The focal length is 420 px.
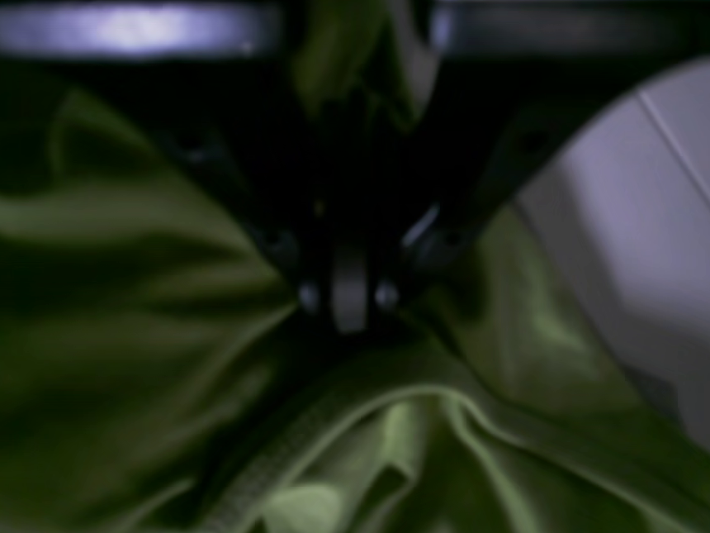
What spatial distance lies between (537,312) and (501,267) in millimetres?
18

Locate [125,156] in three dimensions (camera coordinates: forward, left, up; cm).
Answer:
(11.4, 6.0, 2.9)

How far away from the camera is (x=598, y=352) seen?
0.128 meters

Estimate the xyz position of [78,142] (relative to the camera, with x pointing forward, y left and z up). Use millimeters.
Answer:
(113, 71, 32)

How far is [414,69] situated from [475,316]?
0.228 ft

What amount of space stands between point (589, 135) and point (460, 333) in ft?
0.219

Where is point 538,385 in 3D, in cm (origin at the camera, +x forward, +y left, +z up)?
(12.7, -5.4, -3.5)

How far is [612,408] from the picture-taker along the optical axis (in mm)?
130

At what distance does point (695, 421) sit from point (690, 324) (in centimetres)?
3.2

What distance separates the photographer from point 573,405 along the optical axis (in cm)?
12.9

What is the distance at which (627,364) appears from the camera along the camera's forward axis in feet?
0.443

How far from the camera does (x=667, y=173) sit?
4.88 inches

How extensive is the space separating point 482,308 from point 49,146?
12.3 centimetres

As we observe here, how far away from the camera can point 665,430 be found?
0.130m

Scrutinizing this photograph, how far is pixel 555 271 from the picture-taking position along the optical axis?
12.6cm

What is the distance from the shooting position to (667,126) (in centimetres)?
12.1

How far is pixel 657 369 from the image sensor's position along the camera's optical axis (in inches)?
5.34

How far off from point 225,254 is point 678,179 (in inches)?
5.19
